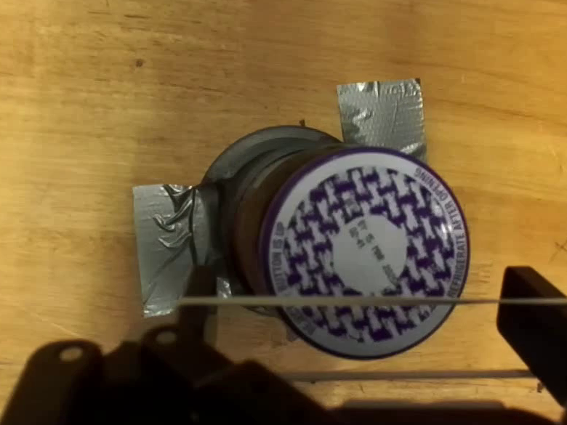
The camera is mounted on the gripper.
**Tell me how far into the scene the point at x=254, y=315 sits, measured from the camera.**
about 29.7 centimetres

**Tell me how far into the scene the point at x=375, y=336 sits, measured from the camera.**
about 16.2 centimetres

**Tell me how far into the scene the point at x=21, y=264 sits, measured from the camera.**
about 27.0 centimetres

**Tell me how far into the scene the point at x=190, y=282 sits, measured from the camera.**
about 14.1 centimetres

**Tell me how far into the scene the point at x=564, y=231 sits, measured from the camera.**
about 32.5 centimetres

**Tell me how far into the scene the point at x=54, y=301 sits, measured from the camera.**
about 27.5 centimetres

